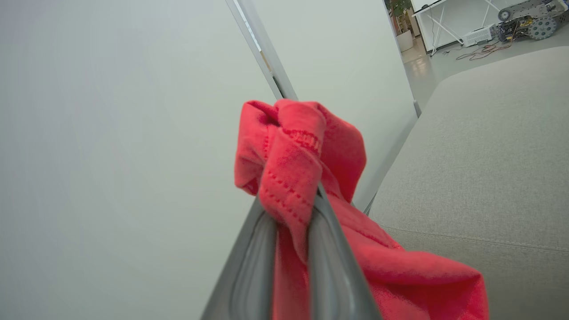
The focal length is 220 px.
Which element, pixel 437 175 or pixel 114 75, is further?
pixel 437 175

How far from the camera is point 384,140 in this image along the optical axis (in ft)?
3.602

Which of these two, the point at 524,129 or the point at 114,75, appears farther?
the point at 524,129

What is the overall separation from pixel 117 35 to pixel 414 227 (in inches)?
29.02

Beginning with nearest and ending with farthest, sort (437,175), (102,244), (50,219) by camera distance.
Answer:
(50,219), (102,244), (437,175)

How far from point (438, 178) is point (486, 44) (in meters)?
3.343

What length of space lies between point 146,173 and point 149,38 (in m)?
0.299

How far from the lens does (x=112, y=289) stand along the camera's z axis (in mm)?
393

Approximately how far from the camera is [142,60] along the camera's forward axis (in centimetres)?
46.0

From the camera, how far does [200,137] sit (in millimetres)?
531

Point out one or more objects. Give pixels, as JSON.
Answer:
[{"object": "bunched red fabric", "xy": [293, 156]}]

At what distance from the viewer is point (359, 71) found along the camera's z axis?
1.001 metres

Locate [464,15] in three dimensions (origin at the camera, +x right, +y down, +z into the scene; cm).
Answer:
(247.0, -188.6, 281.5)

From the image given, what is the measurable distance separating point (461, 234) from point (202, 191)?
0.543 m

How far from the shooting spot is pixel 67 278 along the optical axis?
35.3cm

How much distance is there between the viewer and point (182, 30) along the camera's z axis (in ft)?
1.709

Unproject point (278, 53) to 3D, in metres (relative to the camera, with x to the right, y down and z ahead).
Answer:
(-0.018, -0.330, 0.710)

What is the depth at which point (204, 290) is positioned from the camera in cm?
50.2
